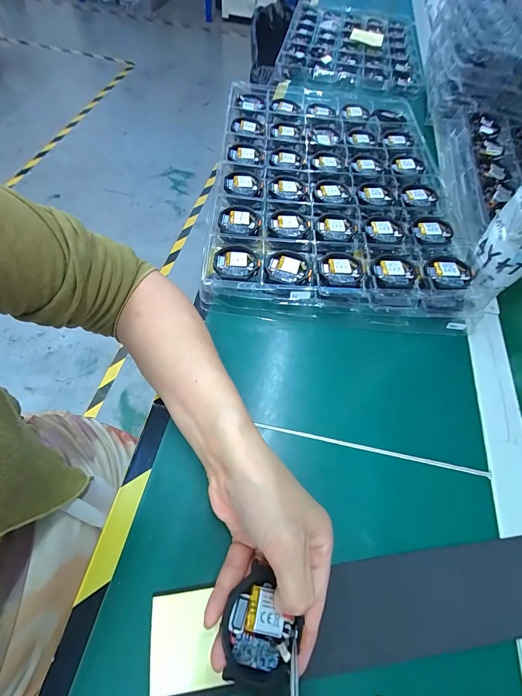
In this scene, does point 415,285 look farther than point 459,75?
No

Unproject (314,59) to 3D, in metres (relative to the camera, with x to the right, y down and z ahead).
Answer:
(0.120, -0.648, 0.724)

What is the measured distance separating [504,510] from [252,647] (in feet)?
0.730

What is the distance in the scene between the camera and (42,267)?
217mm

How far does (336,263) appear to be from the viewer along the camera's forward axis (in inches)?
13.85

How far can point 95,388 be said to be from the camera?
3.593 ft

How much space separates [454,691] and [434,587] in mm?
54

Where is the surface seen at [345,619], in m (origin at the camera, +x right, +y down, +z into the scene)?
(0.059, 0.188, 0.223)

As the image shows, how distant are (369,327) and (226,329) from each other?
6.16 inches

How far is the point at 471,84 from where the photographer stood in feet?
1.714

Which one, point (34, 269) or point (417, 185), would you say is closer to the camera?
point (34, 269)

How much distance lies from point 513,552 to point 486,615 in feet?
0.168

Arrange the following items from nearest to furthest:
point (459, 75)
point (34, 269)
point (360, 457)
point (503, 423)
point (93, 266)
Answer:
point (34, 269)
point (93, 266)
point (360, 457)
point (503, 423)
point (459, 75)

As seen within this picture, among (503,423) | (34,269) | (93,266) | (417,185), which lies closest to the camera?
(34,269)

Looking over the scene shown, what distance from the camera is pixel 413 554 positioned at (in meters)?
0.241

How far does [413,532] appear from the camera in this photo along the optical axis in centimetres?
24.9

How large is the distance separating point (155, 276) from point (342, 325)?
0.632 feet

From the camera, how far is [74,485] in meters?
0.328

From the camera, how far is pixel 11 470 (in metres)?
0.227

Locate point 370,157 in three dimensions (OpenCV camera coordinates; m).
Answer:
(0.165, -0.286, 0.483)

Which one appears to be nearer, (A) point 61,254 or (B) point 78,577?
(A) point 61,254

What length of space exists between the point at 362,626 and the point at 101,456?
0.329 meters

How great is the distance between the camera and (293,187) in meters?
0.425
